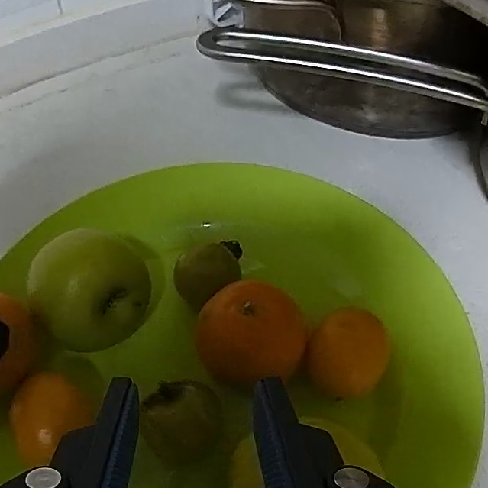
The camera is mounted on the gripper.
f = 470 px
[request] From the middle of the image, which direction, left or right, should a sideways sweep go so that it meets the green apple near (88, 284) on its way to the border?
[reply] left
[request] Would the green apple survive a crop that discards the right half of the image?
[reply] yes
